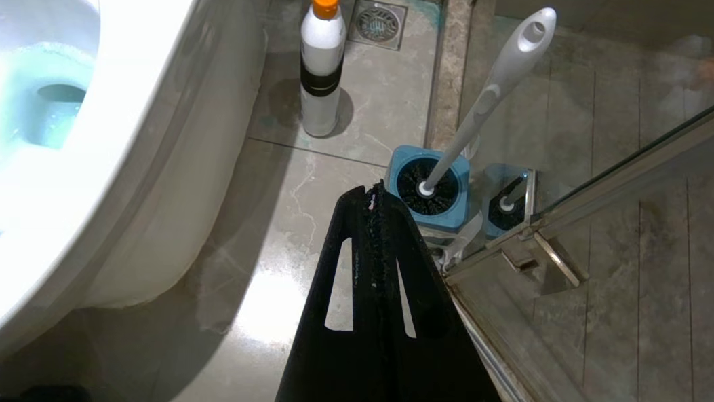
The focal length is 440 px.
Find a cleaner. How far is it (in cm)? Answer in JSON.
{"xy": [321, 60], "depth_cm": 55.5}
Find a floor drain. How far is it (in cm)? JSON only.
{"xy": [377, 23], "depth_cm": 80.9}
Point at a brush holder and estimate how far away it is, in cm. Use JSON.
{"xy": [430, 189], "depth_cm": 54.8}
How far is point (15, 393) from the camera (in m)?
0.62
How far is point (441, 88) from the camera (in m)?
0.73
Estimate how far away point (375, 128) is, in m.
0.76
